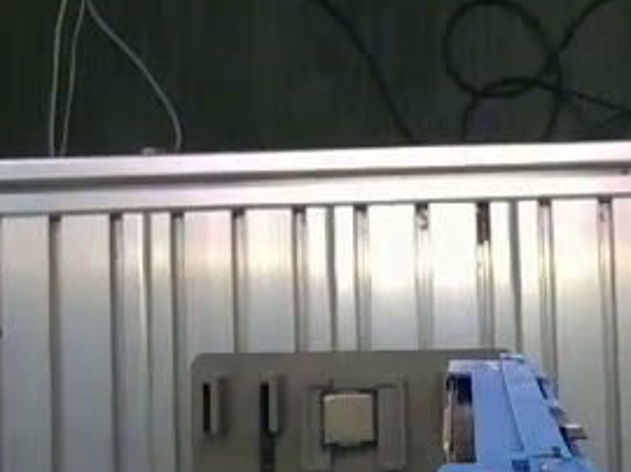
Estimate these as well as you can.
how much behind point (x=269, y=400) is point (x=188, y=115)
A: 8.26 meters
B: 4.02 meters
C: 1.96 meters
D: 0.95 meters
D
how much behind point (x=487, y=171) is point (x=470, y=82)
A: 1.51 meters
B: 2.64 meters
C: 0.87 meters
C
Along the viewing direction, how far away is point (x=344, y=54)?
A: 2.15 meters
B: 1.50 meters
B
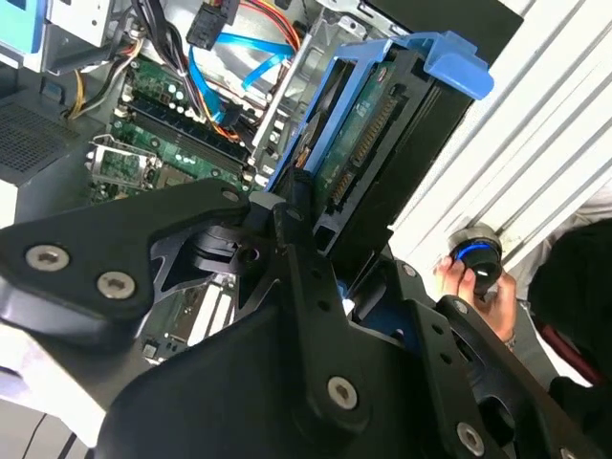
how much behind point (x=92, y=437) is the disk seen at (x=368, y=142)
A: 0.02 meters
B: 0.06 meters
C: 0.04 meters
B
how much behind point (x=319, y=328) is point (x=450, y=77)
0.03 meters
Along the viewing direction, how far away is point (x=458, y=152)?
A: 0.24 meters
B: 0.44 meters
B
